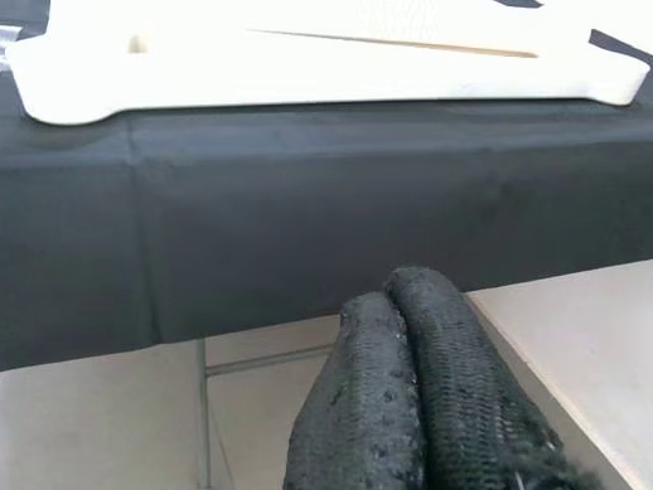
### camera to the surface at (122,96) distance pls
roughly 32.2 centimetres

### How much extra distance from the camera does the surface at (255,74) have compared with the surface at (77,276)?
roughly 6.1 centimetres

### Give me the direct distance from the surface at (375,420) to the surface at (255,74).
roughly 33.4 centimetres

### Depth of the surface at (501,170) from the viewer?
roughly 37.3 centimetres

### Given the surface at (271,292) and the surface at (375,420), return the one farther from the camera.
the surface at (271,292)

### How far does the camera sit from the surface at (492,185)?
roughly 37.3 centimetres

